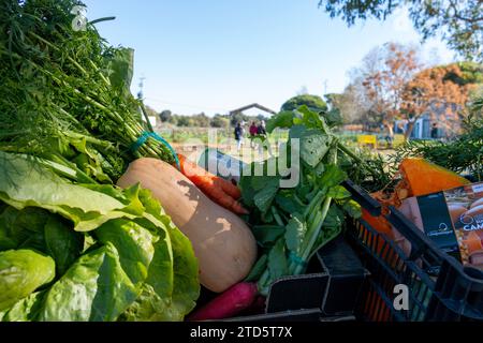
To grasp the red radish, what opening width is needed (m)? Leave out the unit. 0.033
width of the orange carrot at column 213, row 185 (m)? Leave out the unit. 0.035
Edge to edge, how wide is the leafy green vegetable at column 299, row 203 (m)? Leave out the unit. 0.164
